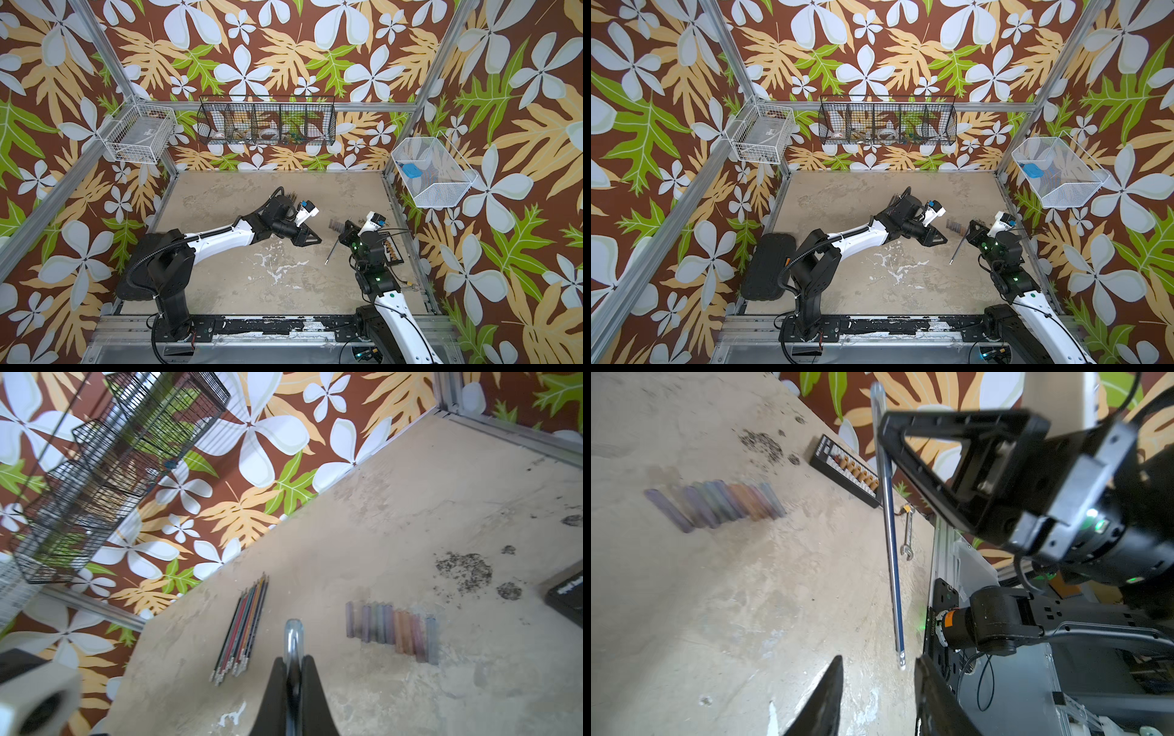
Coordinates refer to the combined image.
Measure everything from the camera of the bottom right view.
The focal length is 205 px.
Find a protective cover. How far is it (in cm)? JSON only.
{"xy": [717, 504], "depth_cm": 23.2}
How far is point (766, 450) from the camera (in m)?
0.30
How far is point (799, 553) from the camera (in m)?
0.28
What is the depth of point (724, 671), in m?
0.19
